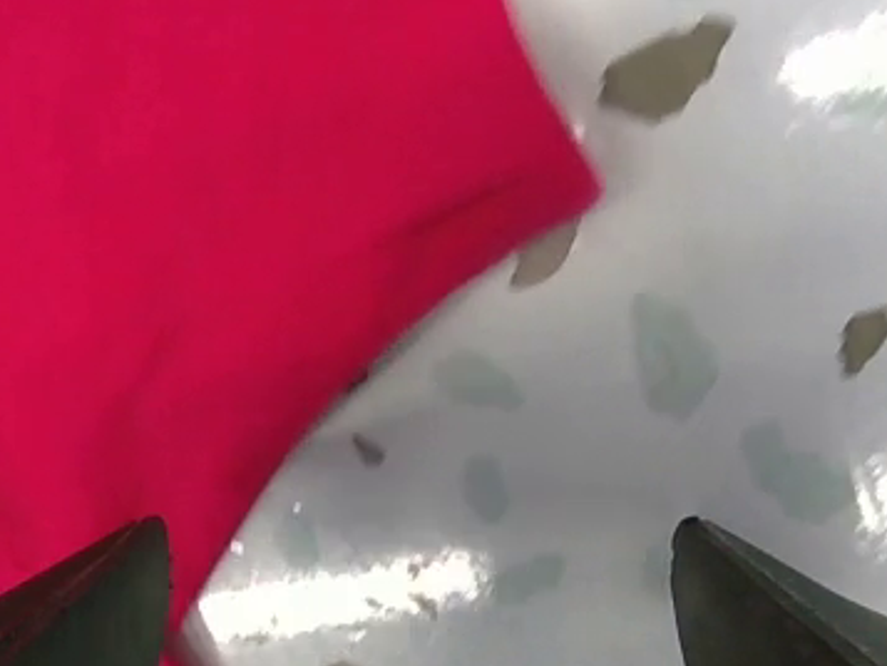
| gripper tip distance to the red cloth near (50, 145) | 8.8 centimetres |
